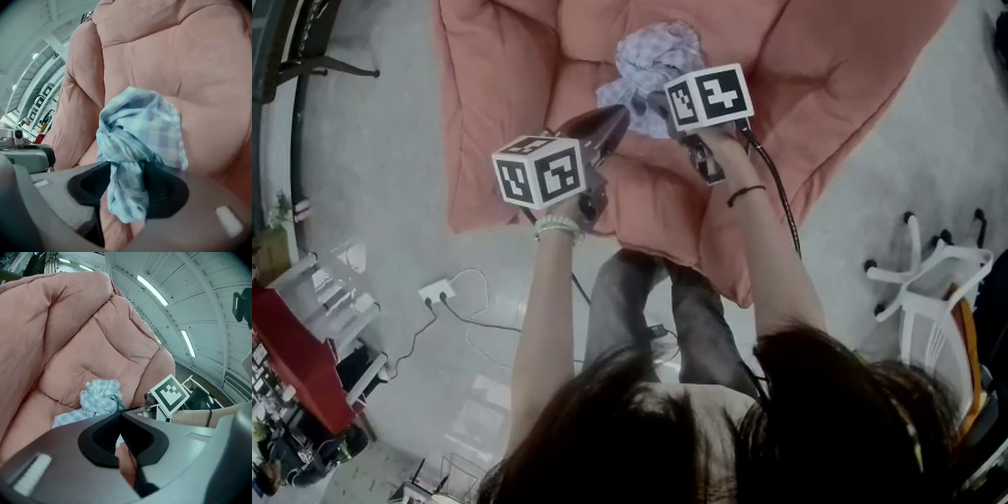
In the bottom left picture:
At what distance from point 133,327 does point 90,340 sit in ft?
0.665

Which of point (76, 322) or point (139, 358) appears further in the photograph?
point (139, 358)

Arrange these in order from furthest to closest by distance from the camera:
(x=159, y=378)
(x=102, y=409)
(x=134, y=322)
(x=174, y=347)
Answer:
(x=174, y=347), (x=159, y=378), (x=134, y=322), (x=102, y=409)

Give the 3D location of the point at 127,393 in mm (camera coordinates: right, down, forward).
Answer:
(6, 70, 330)

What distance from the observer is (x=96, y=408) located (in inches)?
5.90

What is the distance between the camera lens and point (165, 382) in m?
0.146

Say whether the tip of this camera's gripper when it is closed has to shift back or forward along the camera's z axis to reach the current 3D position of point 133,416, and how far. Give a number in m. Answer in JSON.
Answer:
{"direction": "back", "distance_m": 0.018}

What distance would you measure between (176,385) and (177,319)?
3.620 metres

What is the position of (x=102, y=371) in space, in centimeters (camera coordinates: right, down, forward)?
(-9.4, -2.6, 28.1)

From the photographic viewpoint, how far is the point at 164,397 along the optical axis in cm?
13.5

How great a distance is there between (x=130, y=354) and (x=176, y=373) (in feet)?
15.609

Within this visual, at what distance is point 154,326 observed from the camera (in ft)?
12.938

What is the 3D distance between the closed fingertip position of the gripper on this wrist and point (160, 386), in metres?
0.086

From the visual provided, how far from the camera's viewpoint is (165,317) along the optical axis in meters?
2.447

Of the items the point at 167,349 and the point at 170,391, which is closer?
the point at 170,391

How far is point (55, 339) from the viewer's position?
0.439 feet

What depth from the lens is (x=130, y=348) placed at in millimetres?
325

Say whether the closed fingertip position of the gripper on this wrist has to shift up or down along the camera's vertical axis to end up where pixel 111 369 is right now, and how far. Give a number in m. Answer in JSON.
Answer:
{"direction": "up", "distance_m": 0.087}

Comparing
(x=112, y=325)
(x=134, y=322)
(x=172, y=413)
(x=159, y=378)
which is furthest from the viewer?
(x=159, y=378)

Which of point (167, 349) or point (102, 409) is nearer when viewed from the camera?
point (102, 409)

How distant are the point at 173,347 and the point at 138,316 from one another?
510.3 centimetres

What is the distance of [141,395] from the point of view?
13.58 inches

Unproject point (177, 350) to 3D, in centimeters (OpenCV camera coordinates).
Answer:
(319.4, -166.9, 398.1)

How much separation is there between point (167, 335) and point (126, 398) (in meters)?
4.832

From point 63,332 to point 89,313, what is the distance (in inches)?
4.49

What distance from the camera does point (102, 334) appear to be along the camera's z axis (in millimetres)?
255

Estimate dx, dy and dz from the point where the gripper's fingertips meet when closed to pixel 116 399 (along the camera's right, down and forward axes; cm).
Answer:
(-2.1, 0.0, 6.5)
